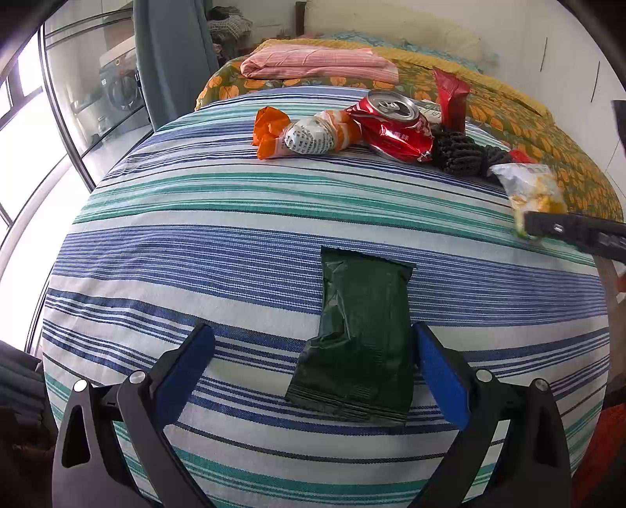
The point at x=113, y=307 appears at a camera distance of 11.8cm.
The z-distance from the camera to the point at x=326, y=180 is 18.8cm.
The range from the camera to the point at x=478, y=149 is 17.9cm.
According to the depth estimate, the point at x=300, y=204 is 16.9cm from the camera.
